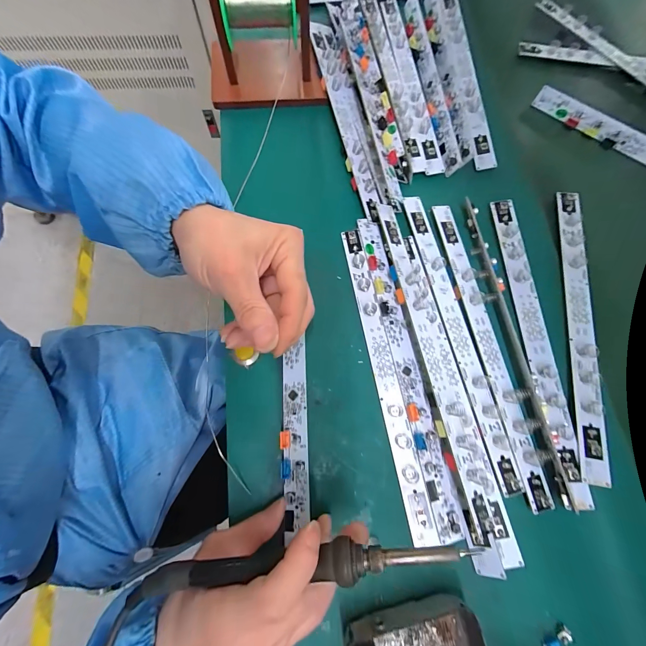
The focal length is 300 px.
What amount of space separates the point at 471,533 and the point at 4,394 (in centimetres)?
38.6

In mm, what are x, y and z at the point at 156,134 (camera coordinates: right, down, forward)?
(-122, -138, 217)

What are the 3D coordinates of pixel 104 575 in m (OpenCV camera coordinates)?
(-0.244, 0.282, 0.332)

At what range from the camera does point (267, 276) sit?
0.725 ft

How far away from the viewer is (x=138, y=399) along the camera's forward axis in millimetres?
352

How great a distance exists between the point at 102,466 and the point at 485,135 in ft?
1.862

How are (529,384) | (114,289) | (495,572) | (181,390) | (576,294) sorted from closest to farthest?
(495,572) → (529,384) → (576,294) → (181,390) → (114,289)

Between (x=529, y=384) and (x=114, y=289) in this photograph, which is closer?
(x=529, y=384)

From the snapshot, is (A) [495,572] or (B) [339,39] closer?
(A) [495,572]

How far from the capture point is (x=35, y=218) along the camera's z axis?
1.070 metres

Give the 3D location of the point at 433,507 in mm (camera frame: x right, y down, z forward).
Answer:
(87, 145, 234)

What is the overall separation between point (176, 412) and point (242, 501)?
15.8 centimetres

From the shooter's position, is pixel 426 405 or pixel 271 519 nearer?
pixel 271 519

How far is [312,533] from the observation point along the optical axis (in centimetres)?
17.3

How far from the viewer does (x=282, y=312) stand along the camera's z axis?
0.189 m

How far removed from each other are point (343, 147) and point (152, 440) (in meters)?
0.389

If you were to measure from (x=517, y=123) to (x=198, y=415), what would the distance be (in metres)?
0.543

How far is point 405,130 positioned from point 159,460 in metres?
0.470

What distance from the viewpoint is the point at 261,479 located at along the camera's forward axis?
0.247 meters

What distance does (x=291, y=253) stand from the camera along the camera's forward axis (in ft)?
0.638

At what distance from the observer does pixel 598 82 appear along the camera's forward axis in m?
0.396

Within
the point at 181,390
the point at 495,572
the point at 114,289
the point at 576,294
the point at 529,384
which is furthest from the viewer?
the point at 114,289

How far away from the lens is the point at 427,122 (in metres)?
0.349
